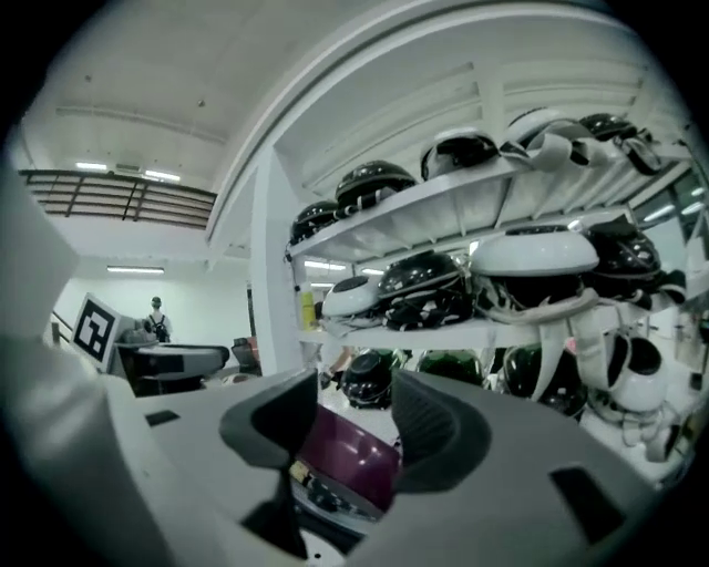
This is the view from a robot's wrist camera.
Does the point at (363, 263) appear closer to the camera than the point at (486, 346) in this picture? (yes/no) No.
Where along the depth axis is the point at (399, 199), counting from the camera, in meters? 0.466m.
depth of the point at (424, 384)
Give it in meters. 0.071m.
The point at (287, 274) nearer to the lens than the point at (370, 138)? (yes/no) Yes.
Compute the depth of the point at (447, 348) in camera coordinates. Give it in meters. 0.387m.
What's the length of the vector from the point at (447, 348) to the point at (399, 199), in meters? 0.442m.
